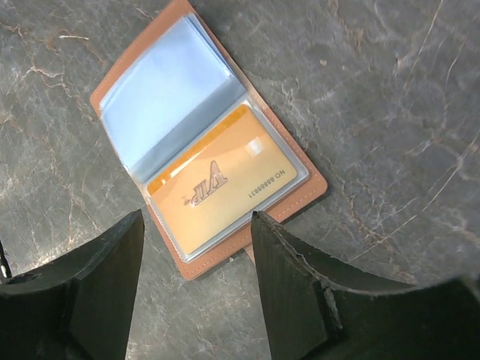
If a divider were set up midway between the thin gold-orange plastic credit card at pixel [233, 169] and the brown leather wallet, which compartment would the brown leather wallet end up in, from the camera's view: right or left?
Right

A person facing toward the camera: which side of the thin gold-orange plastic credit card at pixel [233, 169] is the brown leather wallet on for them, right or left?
Left

